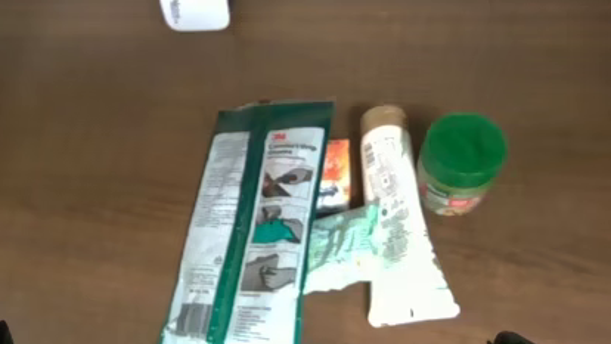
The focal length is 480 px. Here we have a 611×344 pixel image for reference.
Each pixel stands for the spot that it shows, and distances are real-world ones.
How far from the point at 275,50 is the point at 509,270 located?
0.368m

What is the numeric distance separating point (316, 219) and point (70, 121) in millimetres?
343

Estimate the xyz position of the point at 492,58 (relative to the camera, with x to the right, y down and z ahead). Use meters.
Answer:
(0.214, -0.132, 0.595)

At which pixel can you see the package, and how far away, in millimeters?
(250, 250), 447 millimeters

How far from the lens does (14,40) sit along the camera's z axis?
2.168 feet

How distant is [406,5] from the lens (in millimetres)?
648

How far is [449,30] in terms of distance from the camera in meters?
0.621

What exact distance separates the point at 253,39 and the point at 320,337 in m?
0.389

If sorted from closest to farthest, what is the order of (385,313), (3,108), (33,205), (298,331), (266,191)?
1. (298,331)
2. (385,313)
3. (266,191)
4. (33,205)
5. (3,108)

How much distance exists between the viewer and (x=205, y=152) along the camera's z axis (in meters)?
0.544

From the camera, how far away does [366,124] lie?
0.505 metres

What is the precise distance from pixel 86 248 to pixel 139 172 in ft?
0.344

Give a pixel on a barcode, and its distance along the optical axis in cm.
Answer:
(195, 318), 42.4 cm

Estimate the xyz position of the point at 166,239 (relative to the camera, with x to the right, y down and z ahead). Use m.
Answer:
(-0.148, 0.072, 0.491)

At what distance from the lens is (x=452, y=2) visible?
2.121 feet

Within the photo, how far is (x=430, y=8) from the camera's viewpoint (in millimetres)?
643

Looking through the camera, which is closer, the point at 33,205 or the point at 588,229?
the point at 588,229

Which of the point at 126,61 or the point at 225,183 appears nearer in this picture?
the point at 225,183

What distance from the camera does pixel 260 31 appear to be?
639 millimetres
